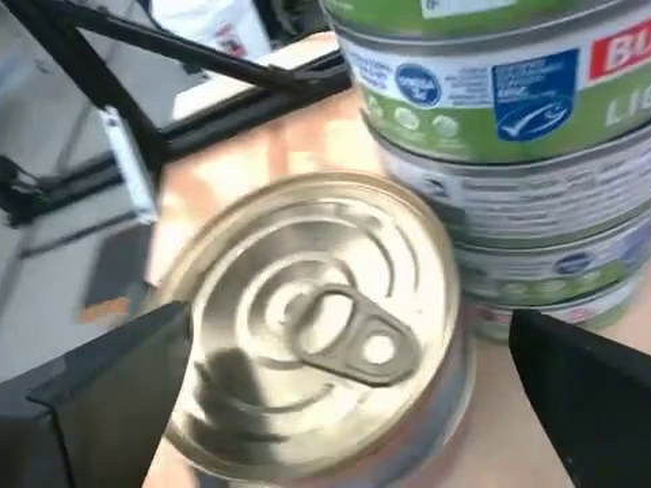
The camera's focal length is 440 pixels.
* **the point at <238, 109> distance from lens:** 61.2 centimetres
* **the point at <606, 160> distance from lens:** 8.9 centimetres
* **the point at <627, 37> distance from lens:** 7.0 centimetres
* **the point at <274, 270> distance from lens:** 12.3 centimetres
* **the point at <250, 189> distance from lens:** 51.9 centimetres
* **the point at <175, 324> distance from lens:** 9.3 centimetres
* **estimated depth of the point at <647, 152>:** 9.1 centimetres
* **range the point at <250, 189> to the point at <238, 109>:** 15.9 centimetres
